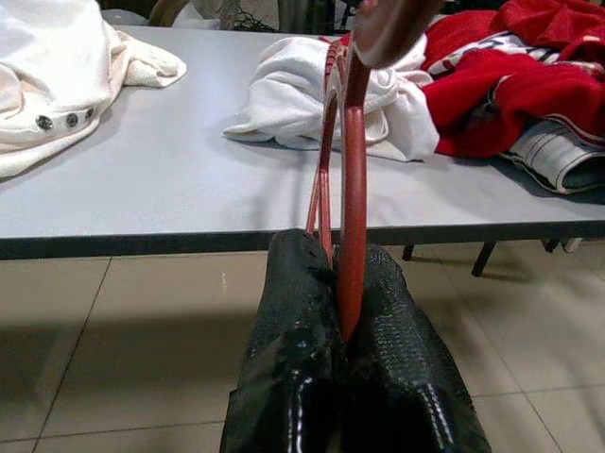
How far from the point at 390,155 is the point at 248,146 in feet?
0.402

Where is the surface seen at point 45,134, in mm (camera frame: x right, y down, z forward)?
(-184, -65, 281)

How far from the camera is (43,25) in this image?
1.224ft

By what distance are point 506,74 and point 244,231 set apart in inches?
9.24

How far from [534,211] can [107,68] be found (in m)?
0.394

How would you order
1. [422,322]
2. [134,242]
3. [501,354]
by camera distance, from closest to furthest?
[422,322] < [134,242] < [501,354]

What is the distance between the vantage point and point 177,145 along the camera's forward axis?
1.064ft

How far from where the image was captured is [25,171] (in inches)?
10.82

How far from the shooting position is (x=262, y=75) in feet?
1.098

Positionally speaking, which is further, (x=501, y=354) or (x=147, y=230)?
(x=501, y=354)

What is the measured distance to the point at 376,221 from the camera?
0.258 meters

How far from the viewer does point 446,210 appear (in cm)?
27.3

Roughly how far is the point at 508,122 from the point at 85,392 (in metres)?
0.961

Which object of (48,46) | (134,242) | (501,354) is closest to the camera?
(134,242)

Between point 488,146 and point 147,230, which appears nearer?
point 147,230

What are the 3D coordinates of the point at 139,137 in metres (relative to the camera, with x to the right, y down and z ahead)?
(-0.138, -0.075, 0.333)

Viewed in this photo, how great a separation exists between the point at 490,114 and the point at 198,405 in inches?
32.35

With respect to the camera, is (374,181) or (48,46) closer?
(374,181)

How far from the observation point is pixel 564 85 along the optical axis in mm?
265

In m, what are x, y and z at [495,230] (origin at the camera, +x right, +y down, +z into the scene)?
(0.137, 0.005, 0.267)

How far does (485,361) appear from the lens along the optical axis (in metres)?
1.003

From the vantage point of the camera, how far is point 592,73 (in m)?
0.281

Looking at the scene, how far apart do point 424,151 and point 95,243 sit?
0.254 meters
